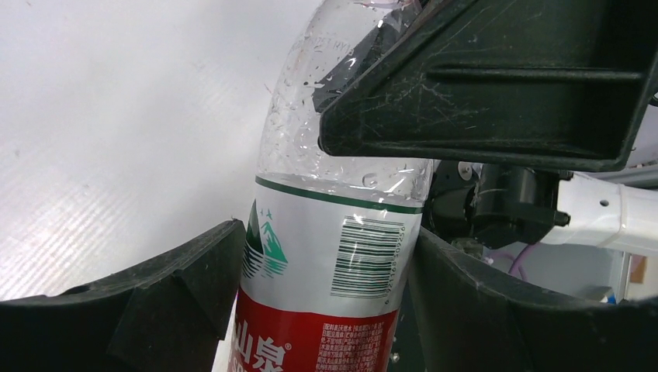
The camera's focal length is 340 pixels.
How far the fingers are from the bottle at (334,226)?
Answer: Around 0.047 m to the bottle at (334,226).
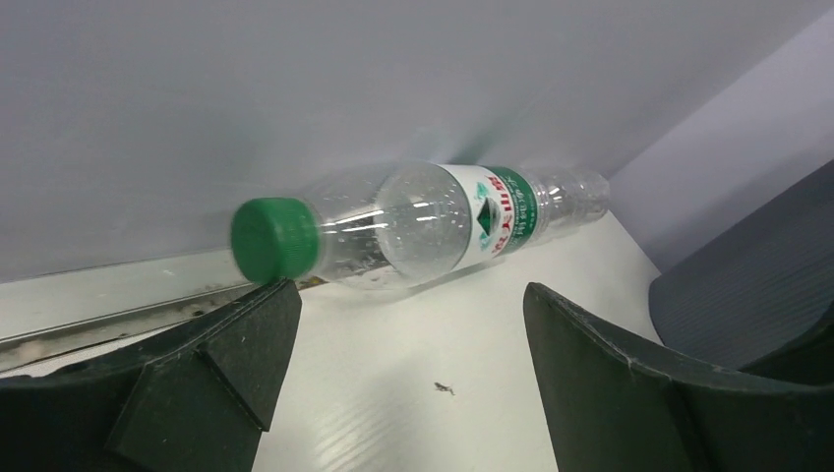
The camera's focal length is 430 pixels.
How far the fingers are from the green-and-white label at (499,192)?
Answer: Around 0.112 m to the green-and-white label at (499,192).
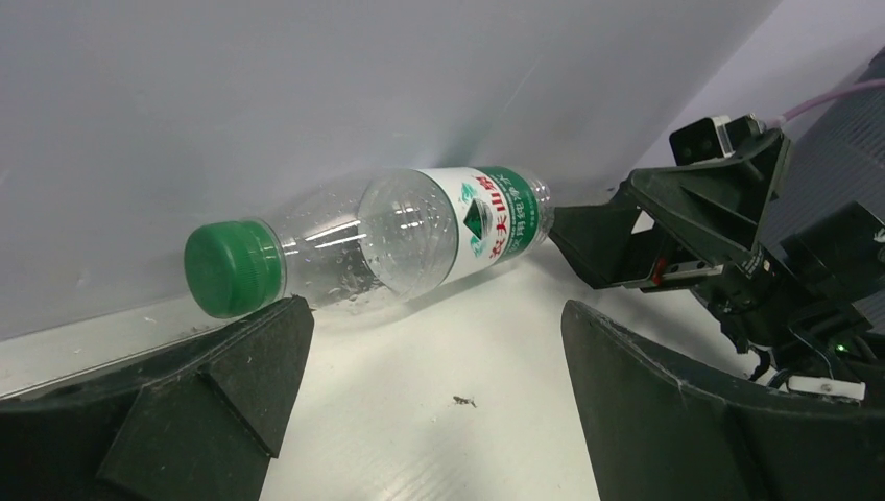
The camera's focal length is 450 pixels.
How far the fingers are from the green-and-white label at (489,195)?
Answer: Around 0.100 m to the green-and-white label at (489,195).
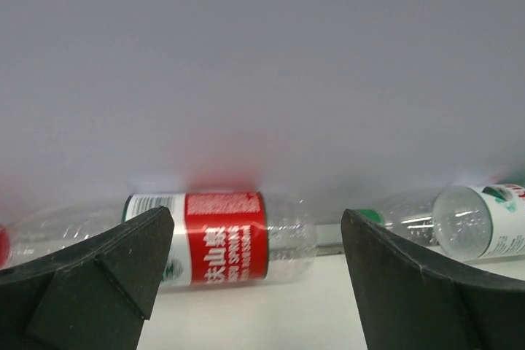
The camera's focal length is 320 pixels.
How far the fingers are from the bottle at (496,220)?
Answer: Around 0.212 m to the bottle at (496,220).
